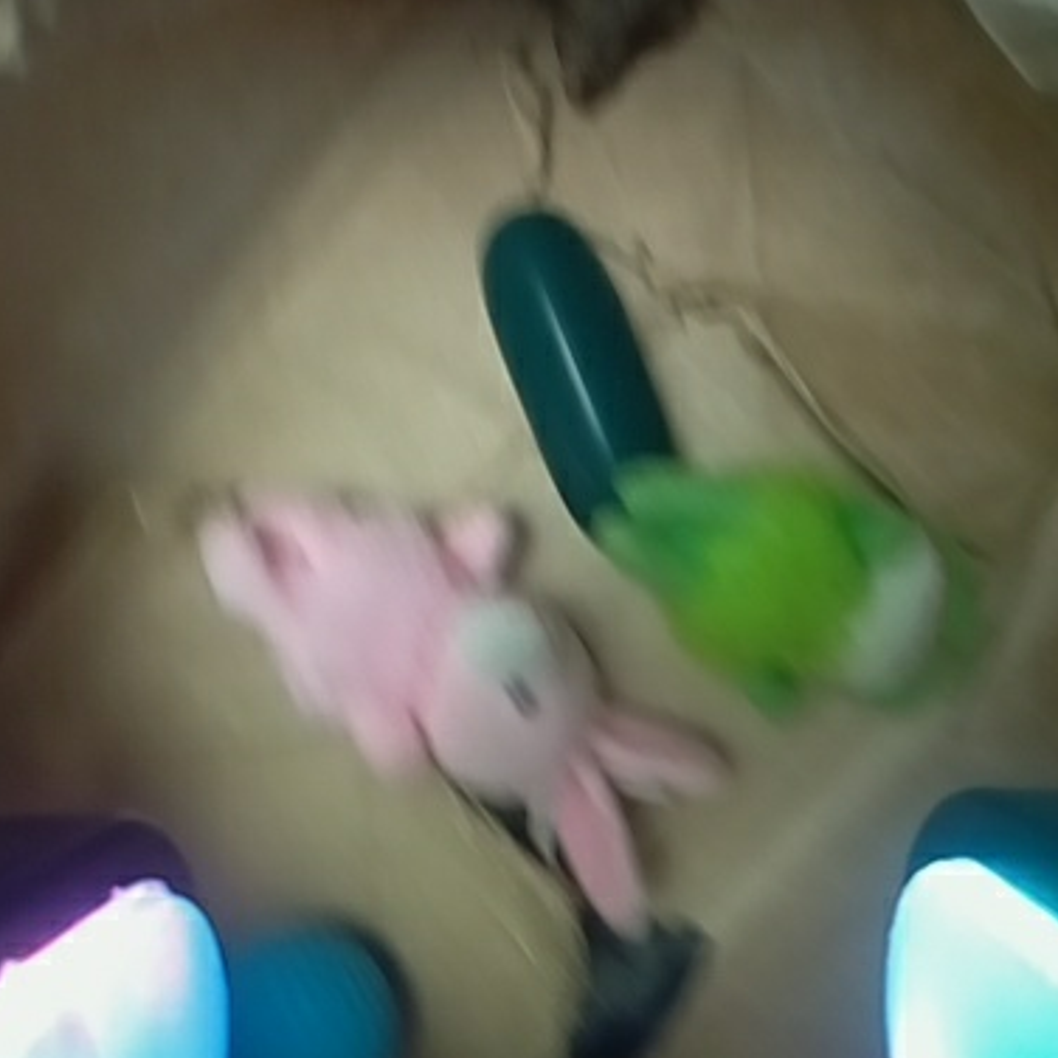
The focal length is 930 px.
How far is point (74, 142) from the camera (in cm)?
16.5
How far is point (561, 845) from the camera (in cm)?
18.5
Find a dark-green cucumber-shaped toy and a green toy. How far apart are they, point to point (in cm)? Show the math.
Dark-green cucumber-shaped toy: pixel (569, 370), depth: about 17.9 cm
Green toy: pixel (797, 581), depth: about 16.7 cm
Offset across the image: about 5.7 cm
Depth offset = 17.9 - 16.7 = 1.2 cm
Total distance = sqrt(offset across the image^2 + depth offset^2) = sqrt(5.7^2 + 1.2^2) = 5.8 cm
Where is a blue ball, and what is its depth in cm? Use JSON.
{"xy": [310, 1022], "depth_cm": 17.7}
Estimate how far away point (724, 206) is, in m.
0.20
